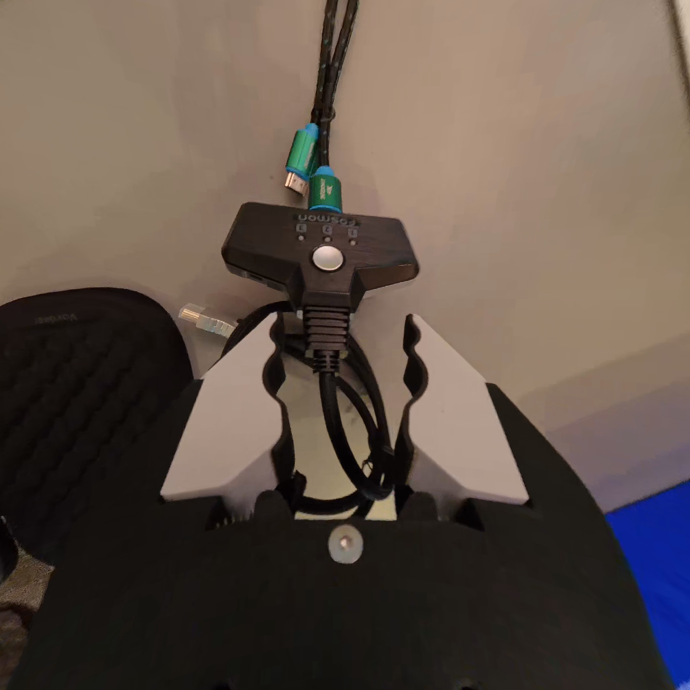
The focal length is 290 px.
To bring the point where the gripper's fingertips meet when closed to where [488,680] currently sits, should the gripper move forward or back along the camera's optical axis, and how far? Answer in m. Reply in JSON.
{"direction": "back", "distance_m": 0.115}

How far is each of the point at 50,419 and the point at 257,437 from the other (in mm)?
196

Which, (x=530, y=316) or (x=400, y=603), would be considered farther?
(x=530, y=316)

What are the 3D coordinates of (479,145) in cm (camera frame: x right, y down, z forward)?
(9.4, -14.0, 20.3)

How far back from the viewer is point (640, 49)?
203 mm

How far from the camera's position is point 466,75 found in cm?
19.7

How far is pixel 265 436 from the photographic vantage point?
0.073 metres

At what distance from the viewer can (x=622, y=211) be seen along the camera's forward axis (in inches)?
8.43

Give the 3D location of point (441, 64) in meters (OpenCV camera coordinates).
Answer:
(0.065, -0.189, 0.195)

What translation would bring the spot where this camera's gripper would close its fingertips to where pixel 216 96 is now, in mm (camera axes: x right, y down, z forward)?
(-84, -146, 35)

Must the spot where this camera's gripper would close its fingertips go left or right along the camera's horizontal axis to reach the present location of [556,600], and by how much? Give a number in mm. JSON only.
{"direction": "right", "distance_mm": 32}

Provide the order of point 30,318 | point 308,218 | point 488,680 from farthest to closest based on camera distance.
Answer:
point 30,318 → point 308,218 → point 488,680

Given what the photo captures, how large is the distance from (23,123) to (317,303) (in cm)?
22.8

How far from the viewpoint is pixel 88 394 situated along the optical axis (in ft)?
0.595

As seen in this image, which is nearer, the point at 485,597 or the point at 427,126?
the point at 485,597

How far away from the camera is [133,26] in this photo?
180 millimetres

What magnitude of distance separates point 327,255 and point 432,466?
10.7 cm

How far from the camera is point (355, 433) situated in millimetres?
217

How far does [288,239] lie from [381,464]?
12.8cm

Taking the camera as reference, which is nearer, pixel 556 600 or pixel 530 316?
pixel 556 600

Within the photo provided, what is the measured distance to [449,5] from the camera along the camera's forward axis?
0.192 meters

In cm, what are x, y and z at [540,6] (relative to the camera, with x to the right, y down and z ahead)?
(13.2, -22.8, 19.5)

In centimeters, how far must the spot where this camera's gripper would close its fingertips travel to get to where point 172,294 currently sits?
12.9

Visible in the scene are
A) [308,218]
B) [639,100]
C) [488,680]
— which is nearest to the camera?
[488,680]

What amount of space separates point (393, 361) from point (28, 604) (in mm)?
300

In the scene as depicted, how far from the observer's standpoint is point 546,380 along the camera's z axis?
0.224m

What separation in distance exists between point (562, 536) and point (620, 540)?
0.246 meters
